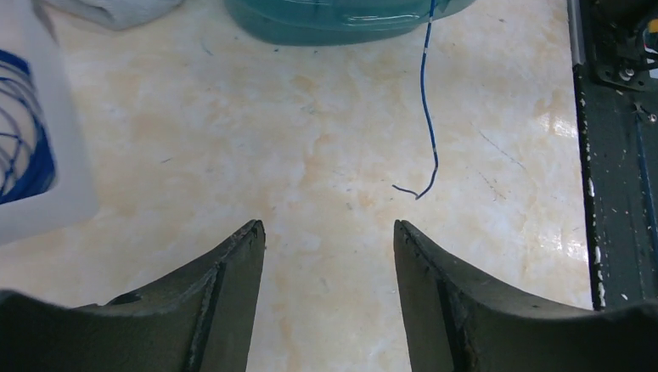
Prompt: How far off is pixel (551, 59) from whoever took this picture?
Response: Around 15.3 inches.

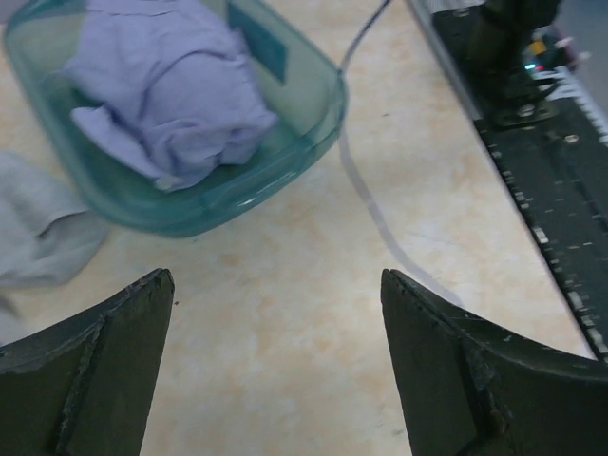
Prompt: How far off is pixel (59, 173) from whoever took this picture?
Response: Around 16.6 inches.

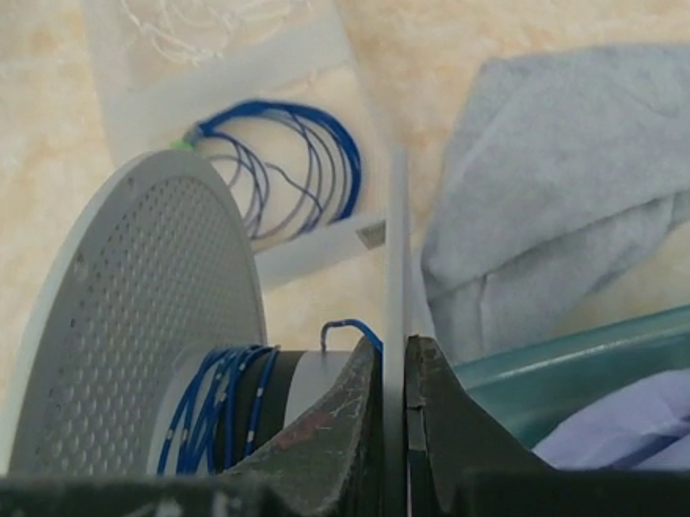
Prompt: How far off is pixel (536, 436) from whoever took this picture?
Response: Around 15.4 inches.

